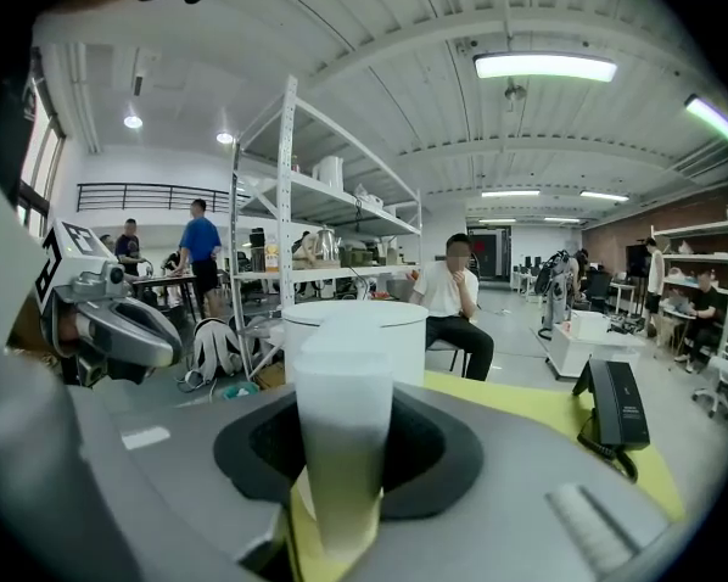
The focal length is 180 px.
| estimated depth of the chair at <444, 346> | 1.318 m |
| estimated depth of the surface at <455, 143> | 2.212 m |
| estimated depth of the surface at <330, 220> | 1.527 m |
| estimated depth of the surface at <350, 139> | 0.960 m |
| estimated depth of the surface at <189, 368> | 0.887 m |
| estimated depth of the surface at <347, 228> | 1.859 m |
